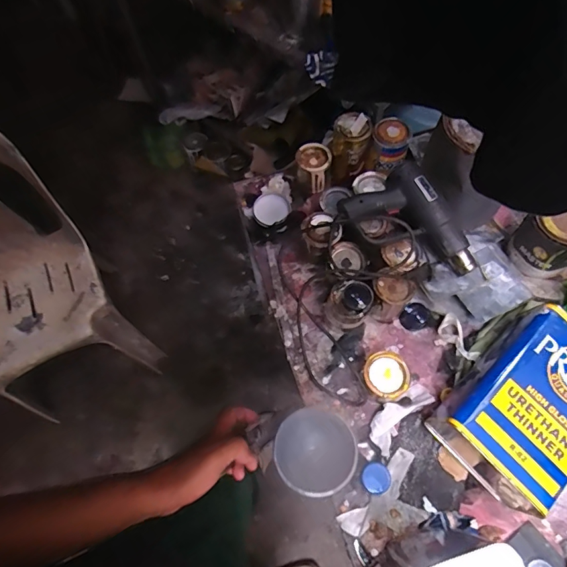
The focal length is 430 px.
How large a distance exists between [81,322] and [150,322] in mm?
505

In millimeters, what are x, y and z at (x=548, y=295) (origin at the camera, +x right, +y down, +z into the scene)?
(462, 21, 742)

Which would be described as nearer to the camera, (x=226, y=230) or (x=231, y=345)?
(x=231, y=345)

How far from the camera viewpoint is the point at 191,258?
5.683ft

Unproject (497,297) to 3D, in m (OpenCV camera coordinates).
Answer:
(0.372, 0.024, 0.743)

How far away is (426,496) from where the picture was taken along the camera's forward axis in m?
0.65

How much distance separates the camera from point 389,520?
0.64m

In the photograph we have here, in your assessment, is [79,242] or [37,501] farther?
[79,242]

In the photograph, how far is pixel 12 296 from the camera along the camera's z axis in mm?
1201

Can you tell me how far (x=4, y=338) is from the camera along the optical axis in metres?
1.15

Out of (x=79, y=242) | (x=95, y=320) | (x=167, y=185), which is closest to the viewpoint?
(x=95, y=320)

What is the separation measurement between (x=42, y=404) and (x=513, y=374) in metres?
1.49

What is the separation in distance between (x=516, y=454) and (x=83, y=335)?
98.6 cm

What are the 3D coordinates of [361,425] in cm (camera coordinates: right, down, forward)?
(12.8, 23.3, 70.0)

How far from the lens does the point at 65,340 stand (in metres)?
1.09

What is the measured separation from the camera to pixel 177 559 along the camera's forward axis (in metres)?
0.45

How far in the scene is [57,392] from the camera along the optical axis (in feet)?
4.89

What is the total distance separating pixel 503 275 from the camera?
0.76 m

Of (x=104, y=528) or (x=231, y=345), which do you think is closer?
(x=104, y=528)

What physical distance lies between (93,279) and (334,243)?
723 millimetres

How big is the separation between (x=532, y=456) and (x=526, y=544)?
15.7 centimetres

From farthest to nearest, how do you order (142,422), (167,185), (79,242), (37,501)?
(167,185), (142,422), (79,242), (37,501)

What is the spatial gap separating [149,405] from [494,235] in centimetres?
117.8
